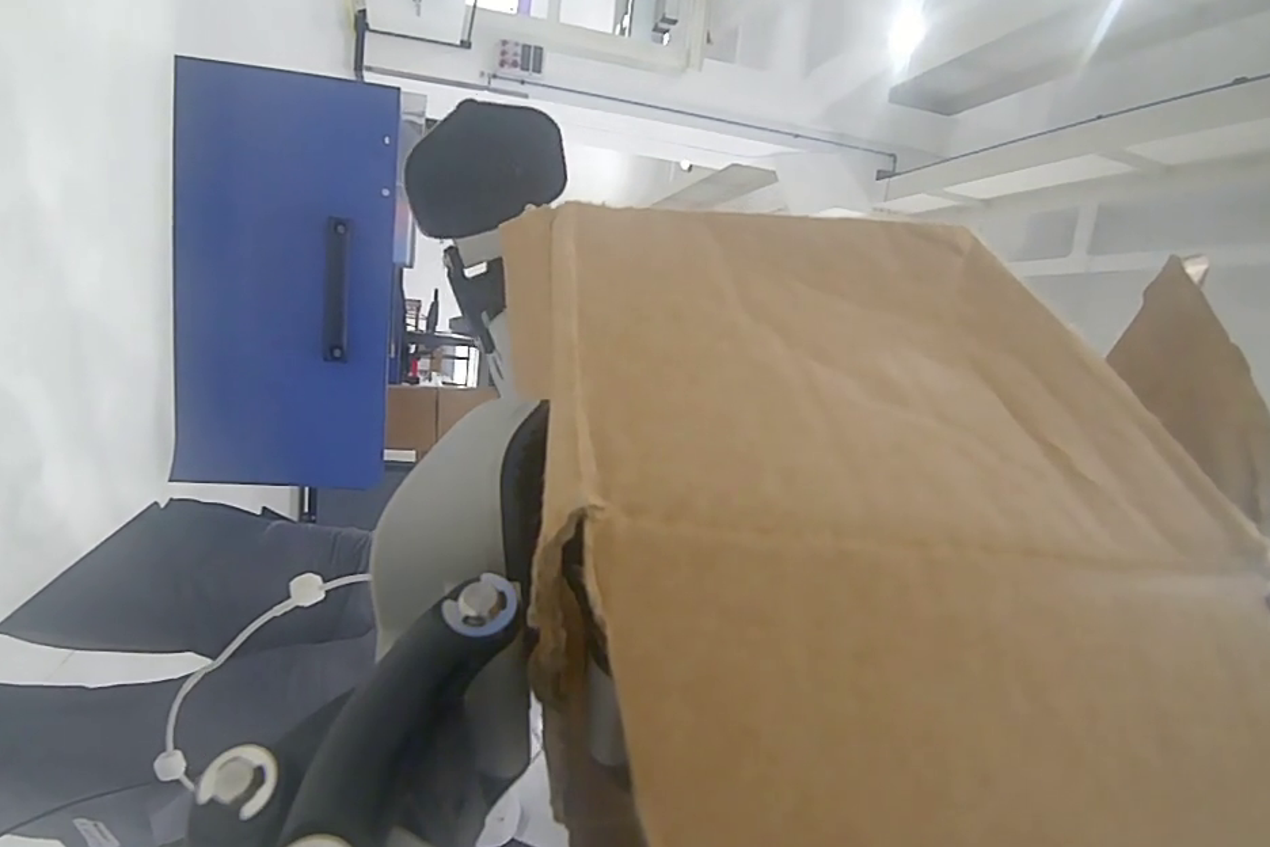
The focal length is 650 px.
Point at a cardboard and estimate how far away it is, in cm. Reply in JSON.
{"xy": [969, 730], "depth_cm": 6.5}
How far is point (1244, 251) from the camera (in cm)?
358.8
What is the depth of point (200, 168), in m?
0.578
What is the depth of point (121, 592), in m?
0.795
